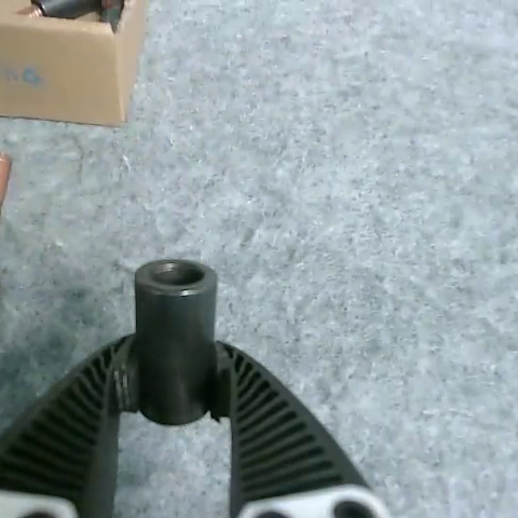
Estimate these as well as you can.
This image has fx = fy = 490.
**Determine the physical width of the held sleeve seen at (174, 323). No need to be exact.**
I'd say 2cm.

